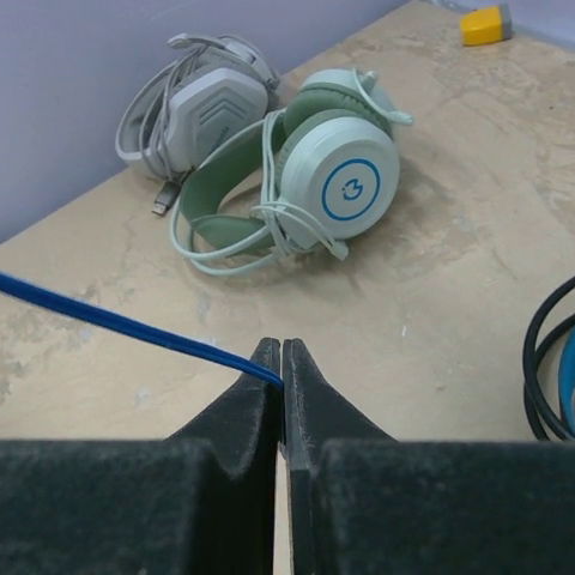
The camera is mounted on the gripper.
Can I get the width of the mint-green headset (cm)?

22.1cm.

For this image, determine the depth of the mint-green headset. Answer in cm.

39.3cm.

